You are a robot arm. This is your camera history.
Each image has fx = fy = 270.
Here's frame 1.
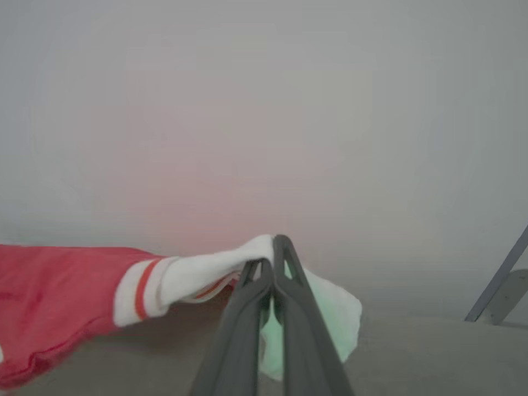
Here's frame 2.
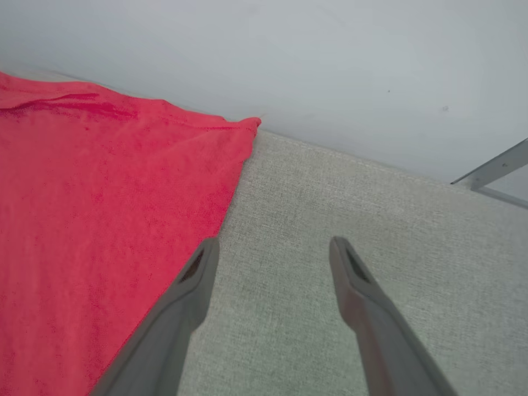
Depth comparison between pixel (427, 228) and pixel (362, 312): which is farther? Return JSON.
{"value": "pixel (427, 228)"}
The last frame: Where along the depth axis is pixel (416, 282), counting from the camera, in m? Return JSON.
{"value_m": 0.206}
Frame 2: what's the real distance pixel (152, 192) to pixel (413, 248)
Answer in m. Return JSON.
{"value_m": 0.218}
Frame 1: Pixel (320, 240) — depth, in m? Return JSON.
{"value_m": 0.377}
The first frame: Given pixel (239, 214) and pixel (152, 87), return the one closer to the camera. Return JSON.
{"value": "pixel (152, 87)"}
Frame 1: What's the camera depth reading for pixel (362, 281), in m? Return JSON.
{"value_m": 0.404}
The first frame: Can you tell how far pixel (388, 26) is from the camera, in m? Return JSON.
{"value_m": 0.229}
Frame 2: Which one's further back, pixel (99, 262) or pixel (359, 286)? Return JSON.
{"value": "pixel (99, 262)"}
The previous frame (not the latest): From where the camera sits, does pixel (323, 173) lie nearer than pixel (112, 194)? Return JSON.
{"value": true}
